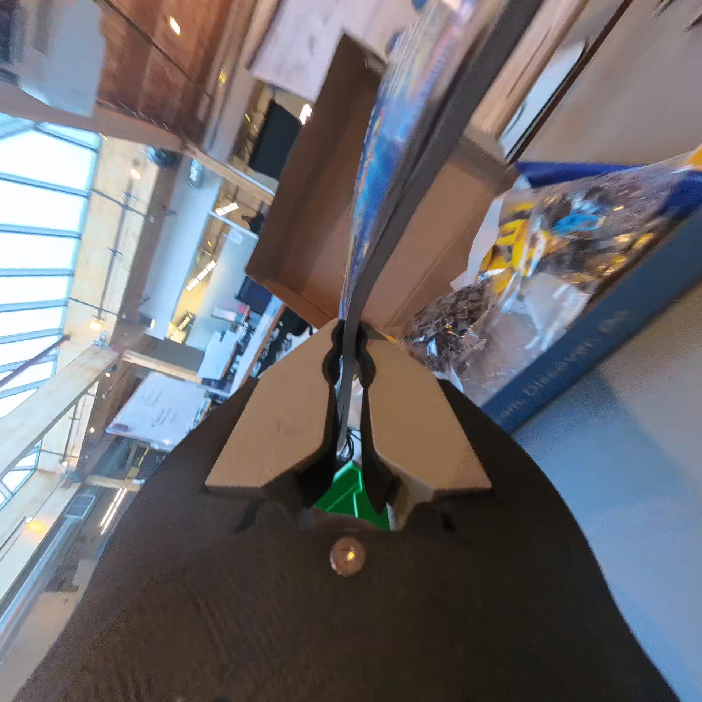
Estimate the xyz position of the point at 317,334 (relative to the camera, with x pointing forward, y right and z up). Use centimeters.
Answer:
(11.7, -1.3, 0.6)

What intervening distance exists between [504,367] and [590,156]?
0.929 feet

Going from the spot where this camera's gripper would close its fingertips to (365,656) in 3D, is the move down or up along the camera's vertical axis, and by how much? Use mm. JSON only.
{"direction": "down", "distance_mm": 56}

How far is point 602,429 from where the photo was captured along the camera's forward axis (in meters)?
0.23

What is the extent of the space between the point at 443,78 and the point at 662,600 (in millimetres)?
277

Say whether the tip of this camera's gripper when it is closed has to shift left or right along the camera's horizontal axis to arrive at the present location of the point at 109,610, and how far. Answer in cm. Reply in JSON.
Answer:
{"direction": "left", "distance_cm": 3.8}

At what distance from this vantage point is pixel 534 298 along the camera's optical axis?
0.25 meters

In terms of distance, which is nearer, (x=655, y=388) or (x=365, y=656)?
(x=365, y=656)

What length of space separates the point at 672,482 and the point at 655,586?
6.2 cm

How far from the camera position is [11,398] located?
4.97 m

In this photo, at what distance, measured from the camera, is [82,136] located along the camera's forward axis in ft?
16.18

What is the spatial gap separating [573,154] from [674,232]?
249 millimetres

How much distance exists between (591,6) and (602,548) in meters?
0.72

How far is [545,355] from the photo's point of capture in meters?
0.23

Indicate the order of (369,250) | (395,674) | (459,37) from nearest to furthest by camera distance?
(395,674) → (459,37) → (369,250)

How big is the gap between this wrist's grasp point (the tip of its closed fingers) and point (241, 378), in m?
2.12

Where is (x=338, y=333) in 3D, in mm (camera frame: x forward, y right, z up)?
(120, -5, 7)

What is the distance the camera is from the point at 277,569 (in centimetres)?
4.8

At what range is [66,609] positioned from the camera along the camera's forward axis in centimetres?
423.7

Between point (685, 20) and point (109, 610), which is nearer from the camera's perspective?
point (109, 610)

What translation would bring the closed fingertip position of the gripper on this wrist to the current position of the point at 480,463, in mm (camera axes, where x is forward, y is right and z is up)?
(-83, 31, -41)

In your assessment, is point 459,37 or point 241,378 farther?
point 241,378

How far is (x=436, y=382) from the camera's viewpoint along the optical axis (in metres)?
0.09

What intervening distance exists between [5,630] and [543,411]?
683.9 cm

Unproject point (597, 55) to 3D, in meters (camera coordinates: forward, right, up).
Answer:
(0.390, 0.327, 0.391)

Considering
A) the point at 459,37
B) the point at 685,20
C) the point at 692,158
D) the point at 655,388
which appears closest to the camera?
the point at 459,37

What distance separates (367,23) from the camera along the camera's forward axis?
432 millimetres
